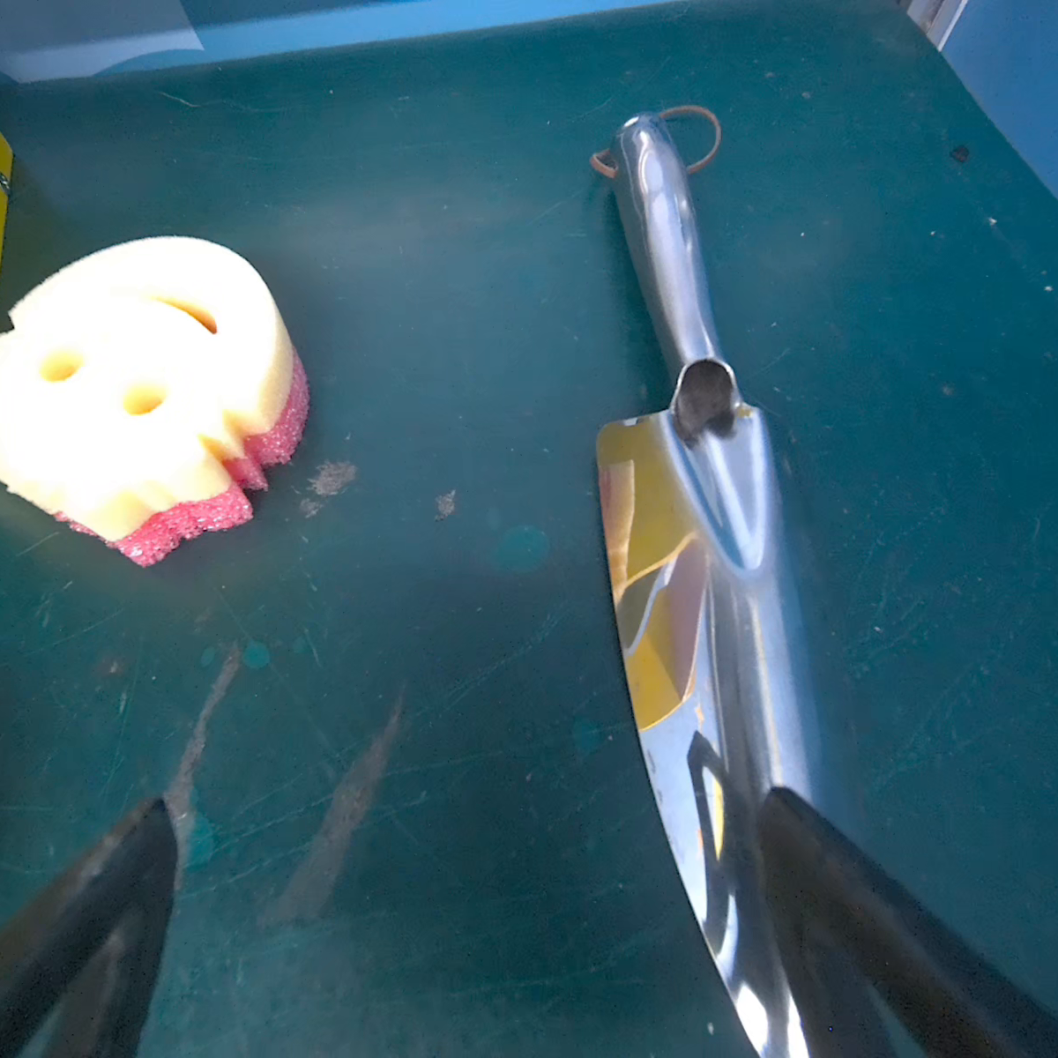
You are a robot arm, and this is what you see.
Width of the smiley sponge at pixel (x=139, y=398) please. (in millimetres)
About 105 mm.
What's the camera's distance to the smiley sponge at pixel (x=139, y=398), in millimetres?
About 189 mm.
